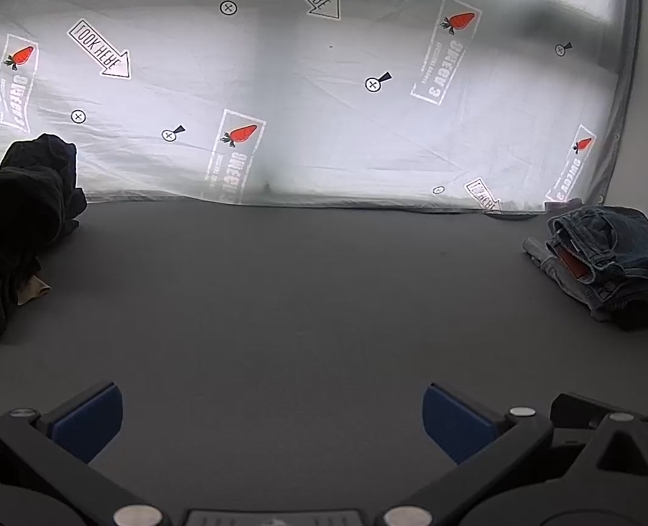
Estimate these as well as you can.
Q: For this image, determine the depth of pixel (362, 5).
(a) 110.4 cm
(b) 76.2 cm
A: (b)
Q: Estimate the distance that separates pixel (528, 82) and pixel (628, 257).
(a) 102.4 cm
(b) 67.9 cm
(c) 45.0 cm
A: (c)
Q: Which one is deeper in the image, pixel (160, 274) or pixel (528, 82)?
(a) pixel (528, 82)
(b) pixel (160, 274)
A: (a)
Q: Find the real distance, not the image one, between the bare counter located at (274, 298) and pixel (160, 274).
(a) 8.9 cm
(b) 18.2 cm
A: (b)
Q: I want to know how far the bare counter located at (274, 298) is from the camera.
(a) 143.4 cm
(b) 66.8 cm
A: (b)
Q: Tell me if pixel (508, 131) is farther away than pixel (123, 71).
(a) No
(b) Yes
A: (b)
